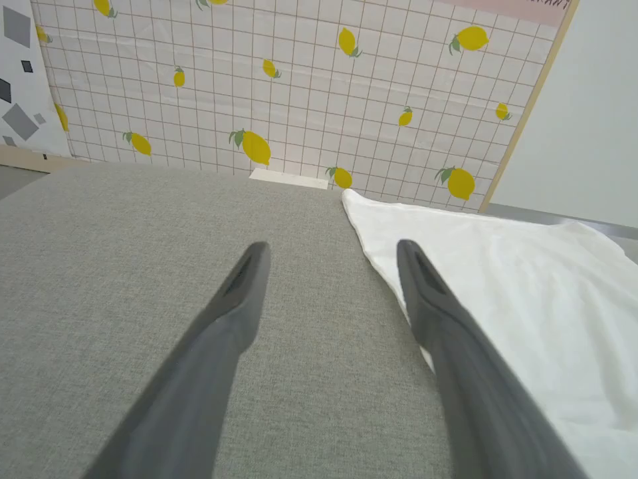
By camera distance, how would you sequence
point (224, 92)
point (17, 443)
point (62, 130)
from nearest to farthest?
point (17, 443)
point (224, 92)
point (62, 130)

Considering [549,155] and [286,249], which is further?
[549,155]

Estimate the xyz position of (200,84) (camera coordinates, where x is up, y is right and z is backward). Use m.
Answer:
(0.402, -0.307, -0.824)

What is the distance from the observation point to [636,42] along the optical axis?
0.80 meters

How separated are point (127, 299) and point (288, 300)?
11.9cm

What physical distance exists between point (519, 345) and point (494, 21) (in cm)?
76.1

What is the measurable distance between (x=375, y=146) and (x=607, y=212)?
90.1 cm

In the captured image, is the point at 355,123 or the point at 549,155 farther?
the point at 549,155

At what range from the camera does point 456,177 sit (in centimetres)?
91.0

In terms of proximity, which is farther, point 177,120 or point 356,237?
point 177,120

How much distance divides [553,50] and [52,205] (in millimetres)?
990

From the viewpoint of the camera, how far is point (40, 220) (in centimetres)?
30.9

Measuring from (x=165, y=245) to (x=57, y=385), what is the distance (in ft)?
0.43

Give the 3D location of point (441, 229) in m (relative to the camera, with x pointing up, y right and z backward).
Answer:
(0.012, 0.142, -0.372)

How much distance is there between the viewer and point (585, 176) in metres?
1.03

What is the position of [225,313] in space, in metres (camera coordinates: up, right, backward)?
(-0.018, -0.023, -0.082)

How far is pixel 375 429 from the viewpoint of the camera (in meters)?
0.19

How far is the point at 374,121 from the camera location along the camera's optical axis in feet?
2.76

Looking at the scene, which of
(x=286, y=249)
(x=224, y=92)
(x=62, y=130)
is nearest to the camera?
(x=286, y=249)

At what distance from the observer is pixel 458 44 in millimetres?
720

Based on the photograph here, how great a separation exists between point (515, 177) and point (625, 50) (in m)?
0.43

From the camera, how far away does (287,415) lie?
0.19 m

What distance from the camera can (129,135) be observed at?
36.49 inches
